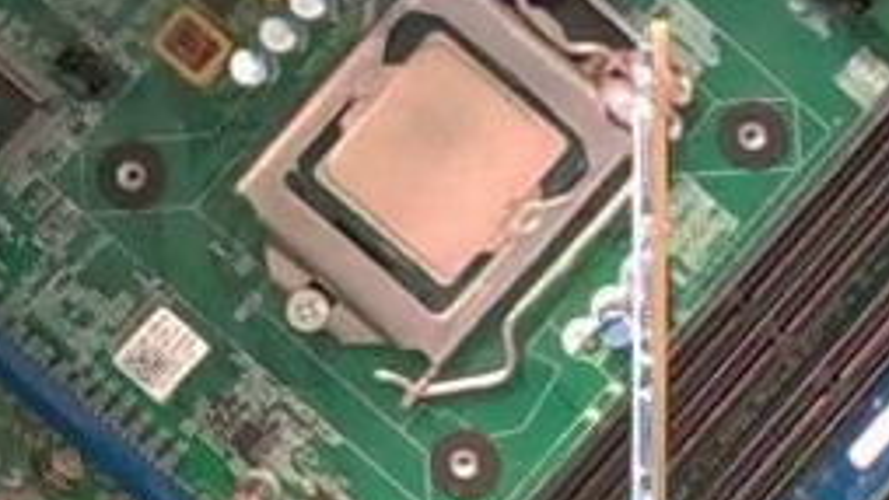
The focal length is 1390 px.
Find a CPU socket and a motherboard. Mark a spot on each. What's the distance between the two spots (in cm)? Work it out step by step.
CPU socket: pixel (449, 152), depth ≈ 23.3 cm
Motherboard: pixel (99, 201), depth ≈ 23.6 cm
Gap in the image plane ≈ 6.0 cm
Depth gap = 23.6 - 23.3 = 0.3 cm
Distance = √(gap in the image plane² + depth gap²) = √(6.0² + 0.3²) = 6.0 cm
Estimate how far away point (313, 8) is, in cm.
22.9
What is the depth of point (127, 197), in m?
0.236
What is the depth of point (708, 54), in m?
0.241
